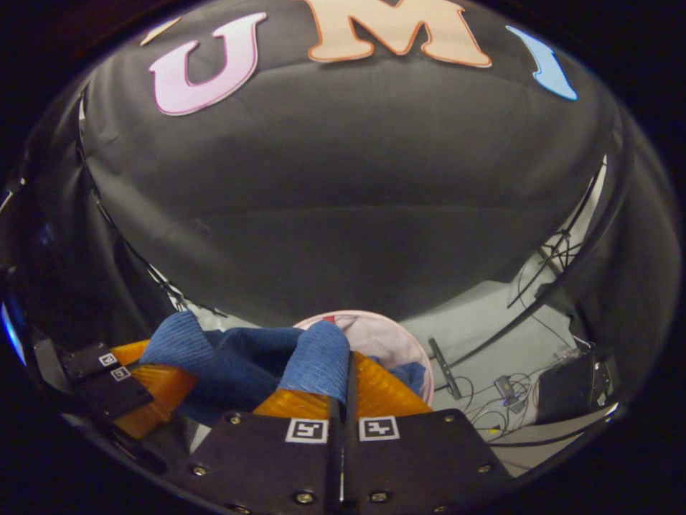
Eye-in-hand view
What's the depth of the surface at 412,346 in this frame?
approximately 46.2 cm

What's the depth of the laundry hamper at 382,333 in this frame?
approximately 56.4 cm

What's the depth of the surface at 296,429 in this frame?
approximately 6.0 cm

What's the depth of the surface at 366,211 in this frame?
approximately 50.0 cm

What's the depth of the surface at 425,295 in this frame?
approximately 80.0 cm

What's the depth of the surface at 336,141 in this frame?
approximately 39.1 cm

